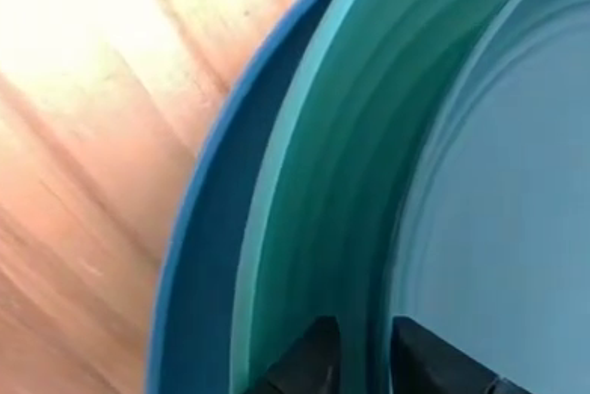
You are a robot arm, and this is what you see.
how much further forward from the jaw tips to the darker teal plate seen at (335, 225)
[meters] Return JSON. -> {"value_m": 0.012}
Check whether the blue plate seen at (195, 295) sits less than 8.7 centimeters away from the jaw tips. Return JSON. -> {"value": true}
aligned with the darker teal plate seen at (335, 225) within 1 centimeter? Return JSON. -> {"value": false}
